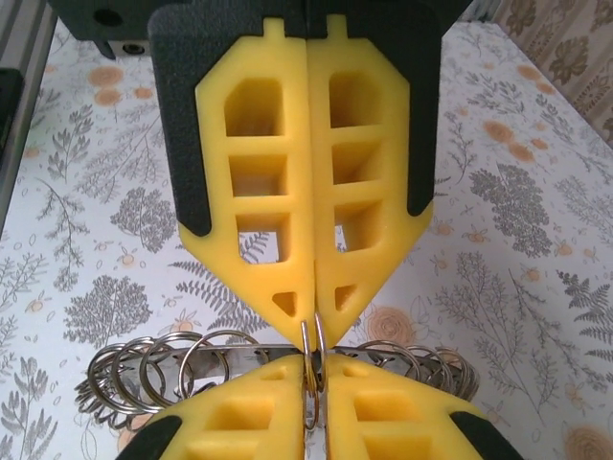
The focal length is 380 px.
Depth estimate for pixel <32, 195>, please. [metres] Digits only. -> 0.340
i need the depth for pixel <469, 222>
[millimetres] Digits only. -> 392
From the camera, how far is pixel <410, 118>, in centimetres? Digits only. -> 8.1
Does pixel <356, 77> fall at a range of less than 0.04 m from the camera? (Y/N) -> N
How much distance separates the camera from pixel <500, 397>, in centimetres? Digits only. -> 29.3
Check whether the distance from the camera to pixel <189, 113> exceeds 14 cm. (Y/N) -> N
